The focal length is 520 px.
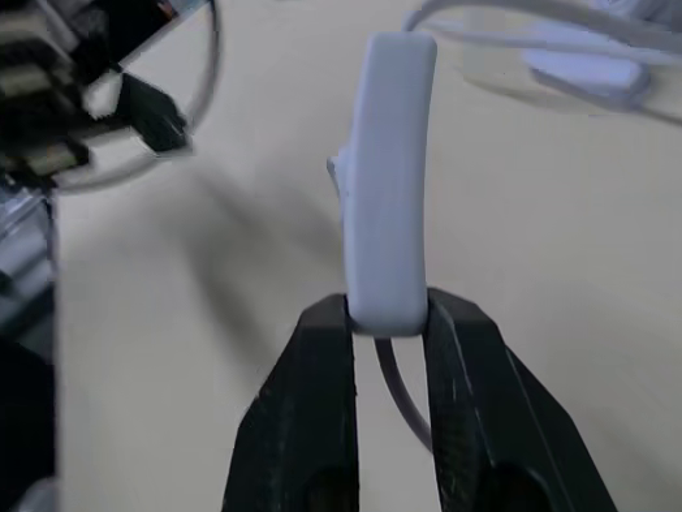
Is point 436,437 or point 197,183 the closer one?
point 436,437

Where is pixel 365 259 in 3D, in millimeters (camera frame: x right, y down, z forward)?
(4, 1, 88)

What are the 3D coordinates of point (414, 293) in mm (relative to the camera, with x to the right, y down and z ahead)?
(12, 6, 87)

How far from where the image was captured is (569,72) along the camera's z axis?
0.27 m

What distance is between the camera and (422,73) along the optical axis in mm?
97

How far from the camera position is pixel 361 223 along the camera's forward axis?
0.292ft

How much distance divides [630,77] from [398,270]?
8.65 inches

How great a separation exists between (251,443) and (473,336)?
3.4 centimetres

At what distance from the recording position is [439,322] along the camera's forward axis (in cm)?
8.2

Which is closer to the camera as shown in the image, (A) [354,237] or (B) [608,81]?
(A) [354,237]

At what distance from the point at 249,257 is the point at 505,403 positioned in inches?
10.27

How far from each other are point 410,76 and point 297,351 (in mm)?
56

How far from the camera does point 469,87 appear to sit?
1.000 feet

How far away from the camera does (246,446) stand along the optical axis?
2.52 inches

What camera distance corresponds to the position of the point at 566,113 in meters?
0.26

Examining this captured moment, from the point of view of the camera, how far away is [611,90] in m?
0.25

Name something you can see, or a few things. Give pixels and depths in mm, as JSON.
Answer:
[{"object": "switch", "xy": [387, 184], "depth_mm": 91}]

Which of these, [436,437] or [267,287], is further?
[267,287]
